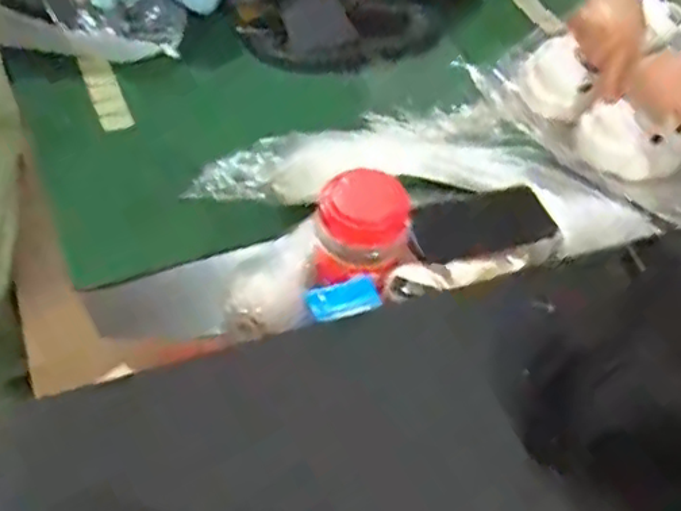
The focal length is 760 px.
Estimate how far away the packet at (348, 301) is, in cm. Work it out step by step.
Edge pixels: (308, 309), (378, 289)
True size ≈ 6.7 cm
Size in pixels = sqrt((378 - 308)^2 + (309 - 289)^2) = 73 px
Depth = focal length * true size / size in pixels = 760 * 6.7 / 73 = 69.8 cm
